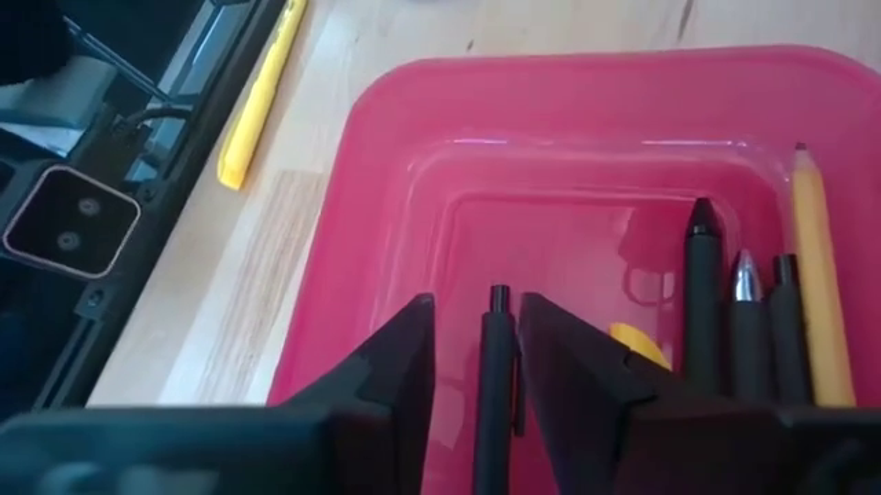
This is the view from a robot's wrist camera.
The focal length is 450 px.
Using clock directions with 12 straight ahead, is the yellow pencil @ (815, 261) nearer 9 o'clock or 3 o'clock for someone in front of the camera facing it? 9 o'clock
To touch the yellow pencil @ (815, 261) and then the black pen @ (497, 360), should the gripper travel to the right or left? left
Pushing a blind up over this picture from the bottom, which disappears first: the yellow pencil @ (815, 261) or the black pen @ (497, 360)? the black pen
